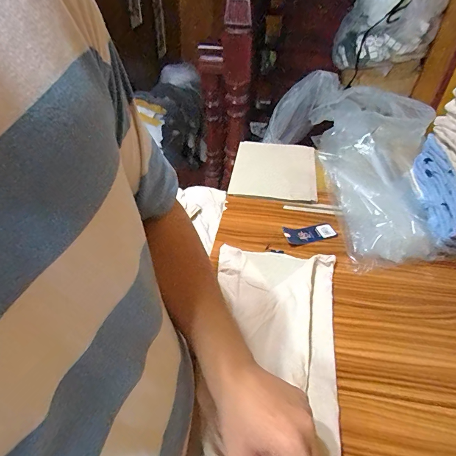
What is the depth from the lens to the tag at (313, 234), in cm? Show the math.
Edge pixels: (284, 237), (336, 232)
Real size across the view: about 11.2 cm
Apparent size = sqrt((336 - 284)^2 + (237 - 232)^2) = 52 px
Focal length: about 320 px
Distance from the camera = focal length * real size / apparent size = 320 * 11.2 / 52 = 68.9 cm
